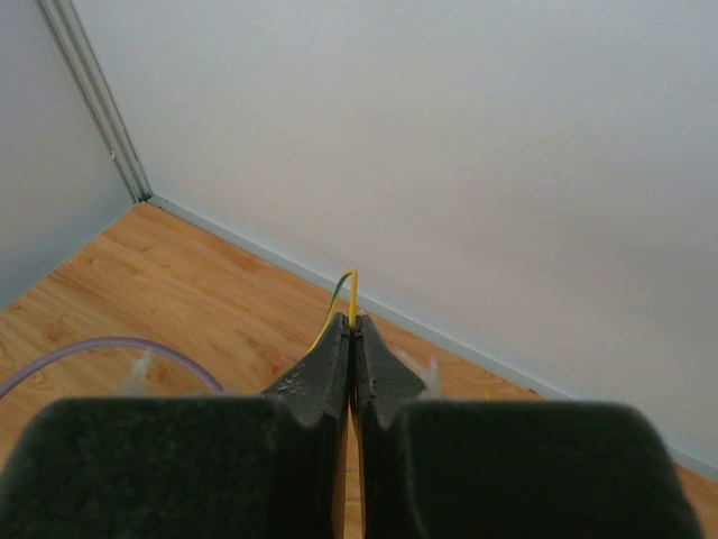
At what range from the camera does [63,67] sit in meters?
0.646

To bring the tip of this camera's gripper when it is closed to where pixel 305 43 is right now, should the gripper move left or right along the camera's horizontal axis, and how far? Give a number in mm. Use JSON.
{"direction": "left", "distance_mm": 46}

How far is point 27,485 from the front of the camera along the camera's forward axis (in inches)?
1.19

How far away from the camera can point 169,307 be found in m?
0.683

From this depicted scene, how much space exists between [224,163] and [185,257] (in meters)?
0.186

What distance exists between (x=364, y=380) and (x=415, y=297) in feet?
1.863

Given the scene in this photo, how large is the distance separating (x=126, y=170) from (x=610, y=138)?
781 mm

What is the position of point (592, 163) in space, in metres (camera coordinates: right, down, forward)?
(0.209, -0.091, 0.382)

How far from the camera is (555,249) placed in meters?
0.466

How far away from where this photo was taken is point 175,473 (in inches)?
1.20

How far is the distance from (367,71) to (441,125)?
0.092m

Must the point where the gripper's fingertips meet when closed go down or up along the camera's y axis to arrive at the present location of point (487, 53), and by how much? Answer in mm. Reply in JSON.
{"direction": "up", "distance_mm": 199}

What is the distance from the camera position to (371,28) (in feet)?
1.318

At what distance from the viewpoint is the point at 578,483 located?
30 mm

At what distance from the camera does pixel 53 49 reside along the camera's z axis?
624mm

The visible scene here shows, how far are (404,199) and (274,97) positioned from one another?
19.9cm

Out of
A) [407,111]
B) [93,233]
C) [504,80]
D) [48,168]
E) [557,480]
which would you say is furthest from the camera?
[93,233]

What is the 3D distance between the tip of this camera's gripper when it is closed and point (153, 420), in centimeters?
11.7

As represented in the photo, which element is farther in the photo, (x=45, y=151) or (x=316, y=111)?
(x=45, y=151)

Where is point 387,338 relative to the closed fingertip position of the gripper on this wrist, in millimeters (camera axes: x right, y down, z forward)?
(54, 89, 512)

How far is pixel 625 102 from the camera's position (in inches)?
13.29

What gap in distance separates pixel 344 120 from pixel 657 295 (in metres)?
0.378

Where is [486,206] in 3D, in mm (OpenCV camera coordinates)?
(141, -66, 472)

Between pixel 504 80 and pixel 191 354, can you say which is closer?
pixel 504 80

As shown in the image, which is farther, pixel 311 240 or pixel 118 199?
pixel 118 199

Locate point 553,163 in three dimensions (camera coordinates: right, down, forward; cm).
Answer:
(18.3, -9.5, 40.0)

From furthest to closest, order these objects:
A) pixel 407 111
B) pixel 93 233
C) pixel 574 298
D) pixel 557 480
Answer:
pixel 93 233, pixel 574 298, pixel 407 111, pixel 557 480
